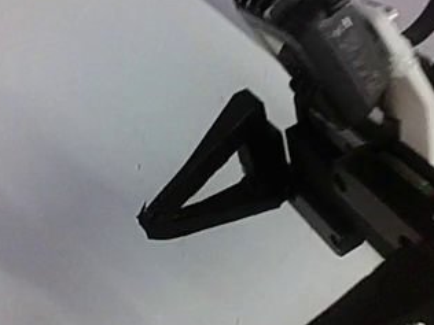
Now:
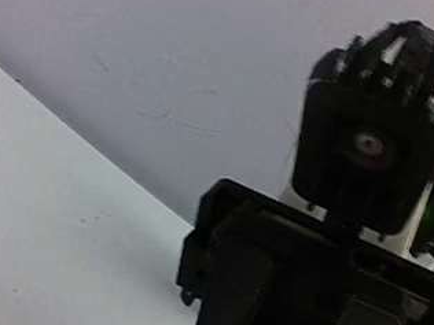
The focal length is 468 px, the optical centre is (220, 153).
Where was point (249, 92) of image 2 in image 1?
out of view
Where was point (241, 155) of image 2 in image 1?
hidden
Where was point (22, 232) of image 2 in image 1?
[153, 105]
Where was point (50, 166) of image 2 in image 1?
[186, 41]
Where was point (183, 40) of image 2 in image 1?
out of view
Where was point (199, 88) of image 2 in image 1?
out of view
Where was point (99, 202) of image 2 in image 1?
[241, 82]
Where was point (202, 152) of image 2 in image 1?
hidden
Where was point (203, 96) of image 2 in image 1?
out of view
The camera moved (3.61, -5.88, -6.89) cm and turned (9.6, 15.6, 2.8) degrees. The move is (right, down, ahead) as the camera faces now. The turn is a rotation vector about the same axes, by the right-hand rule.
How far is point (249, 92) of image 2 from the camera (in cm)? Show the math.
In image 1: out of view, so can't triangulate
Depth by eye ≈ 69.2 cm
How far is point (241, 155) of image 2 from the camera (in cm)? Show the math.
In image 1: hidden, so can't triangulate
Depth by eye ≈ 72.8 cm
